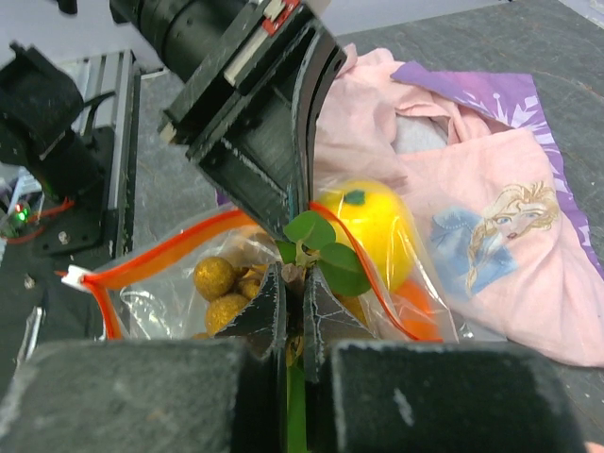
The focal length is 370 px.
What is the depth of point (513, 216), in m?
0.329
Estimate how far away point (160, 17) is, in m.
0.192
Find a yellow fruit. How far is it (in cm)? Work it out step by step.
Position in the image: (372, 211)
Edges: (345, 182), (412, 266)
Apparent size = sqrt((412 - 345)^2 + (266 - 182)^2) = 107 px
Real size: about 6.8 cm
Distance = focal length * real size / apparent size = 370 * 6.8 / 107 = 23.5 cm
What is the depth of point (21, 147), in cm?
32.7
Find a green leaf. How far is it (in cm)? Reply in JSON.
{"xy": [341, 266], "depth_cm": 17.0}
